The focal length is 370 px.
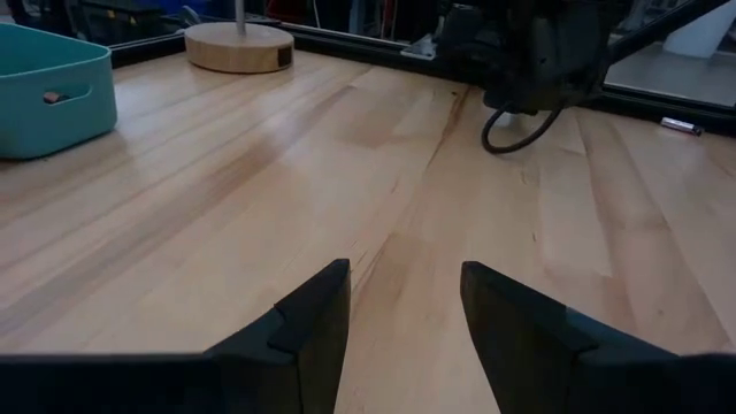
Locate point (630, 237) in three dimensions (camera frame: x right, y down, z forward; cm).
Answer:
(18.1, 1.9, 25.7)

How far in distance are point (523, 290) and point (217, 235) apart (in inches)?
7.19

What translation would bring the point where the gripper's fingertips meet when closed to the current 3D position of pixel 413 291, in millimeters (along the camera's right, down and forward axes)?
(13, 24, 88)

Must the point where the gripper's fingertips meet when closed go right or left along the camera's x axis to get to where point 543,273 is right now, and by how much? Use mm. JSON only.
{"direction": "right", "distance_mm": 92}

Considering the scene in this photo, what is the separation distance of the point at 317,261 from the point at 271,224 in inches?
1.72

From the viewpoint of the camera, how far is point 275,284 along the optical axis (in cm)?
19.1

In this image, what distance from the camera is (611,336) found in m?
0.062

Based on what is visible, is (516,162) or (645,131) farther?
(645,131)

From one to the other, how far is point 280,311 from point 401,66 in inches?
20.81

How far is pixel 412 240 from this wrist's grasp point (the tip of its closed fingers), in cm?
12.3

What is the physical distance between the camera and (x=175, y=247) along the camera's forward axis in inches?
8.08

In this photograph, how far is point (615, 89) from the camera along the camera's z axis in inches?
19.85

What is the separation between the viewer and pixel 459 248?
0.753ft

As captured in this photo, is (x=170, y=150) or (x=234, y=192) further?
(x=170, y=150)

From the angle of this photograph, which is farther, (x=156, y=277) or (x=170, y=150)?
(x=170, y=150)

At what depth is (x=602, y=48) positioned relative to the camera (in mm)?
296

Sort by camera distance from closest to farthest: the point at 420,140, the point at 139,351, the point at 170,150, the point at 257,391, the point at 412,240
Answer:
1. the point at 257,391
2. the point at 139,351
3. the point at 412,240
4. the point at 170,150
5. the point at 420,140

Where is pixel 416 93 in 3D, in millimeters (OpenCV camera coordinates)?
(58, -147, 467)

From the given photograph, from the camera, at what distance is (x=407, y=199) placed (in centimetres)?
26.9

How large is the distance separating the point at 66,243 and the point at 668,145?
1.803 ft

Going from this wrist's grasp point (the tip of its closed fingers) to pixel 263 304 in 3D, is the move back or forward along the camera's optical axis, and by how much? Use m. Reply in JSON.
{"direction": "forward", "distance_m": 0.071}

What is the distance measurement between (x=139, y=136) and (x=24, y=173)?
0.264 feet

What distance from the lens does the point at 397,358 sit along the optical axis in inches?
6.47

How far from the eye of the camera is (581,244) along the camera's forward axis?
24.5 cm

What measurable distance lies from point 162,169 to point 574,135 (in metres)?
0.402

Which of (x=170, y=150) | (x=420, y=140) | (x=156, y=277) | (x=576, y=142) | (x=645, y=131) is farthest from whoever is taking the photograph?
(x=645, y=131)

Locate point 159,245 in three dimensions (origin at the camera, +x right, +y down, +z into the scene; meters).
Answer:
(-0.117, 0.019, 0.206)
